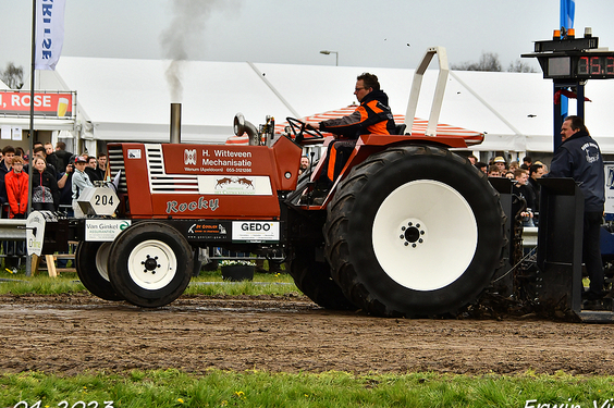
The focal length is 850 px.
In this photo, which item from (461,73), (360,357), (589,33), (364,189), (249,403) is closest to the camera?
(249,403)

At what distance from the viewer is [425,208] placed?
7436 mm

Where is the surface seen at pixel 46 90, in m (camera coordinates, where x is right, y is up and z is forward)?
(-5.58, 2.42, 18.17)

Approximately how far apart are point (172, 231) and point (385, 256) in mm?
1859

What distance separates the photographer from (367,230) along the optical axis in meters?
7.08

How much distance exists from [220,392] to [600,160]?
5065mm

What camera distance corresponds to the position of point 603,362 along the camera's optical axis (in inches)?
208

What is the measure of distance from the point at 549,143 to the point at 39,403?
685 inches

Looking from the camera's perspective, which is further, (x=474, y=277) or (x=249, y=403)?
(x=474, y=277)

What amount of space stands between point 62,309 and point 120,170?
1.40m

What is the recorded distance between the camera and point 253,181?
776 centimetres

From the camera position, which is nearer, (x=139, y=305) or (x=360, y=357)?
(x=360, y=357)

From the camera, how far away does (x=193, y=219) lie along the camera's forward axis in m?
7.64

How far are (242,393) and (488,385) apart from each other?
4.15 ft

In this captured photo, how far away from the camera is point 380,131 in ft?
24.8

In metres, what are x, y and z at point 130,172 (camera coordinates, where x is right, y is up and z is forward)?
(-1.57, 0.28, 7.55)

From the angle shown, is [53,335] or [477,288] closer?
[53,335]

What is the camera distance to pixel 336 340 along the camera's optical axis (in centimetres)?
592

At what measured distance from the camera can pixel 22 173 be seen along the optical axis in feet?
40.7

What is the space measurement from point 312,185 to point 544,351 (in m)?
2.96

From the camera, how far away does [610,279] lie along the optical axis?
26.9ft

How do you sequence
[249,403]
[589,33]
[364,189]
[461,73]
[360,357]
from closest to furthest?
1. [249,403]
2. [360,357]
3. [364,189]
4. [589,33]
5. [461,73]

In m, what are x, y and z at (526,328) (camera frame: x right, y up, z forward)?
(1.80, -1.02, 6.96)
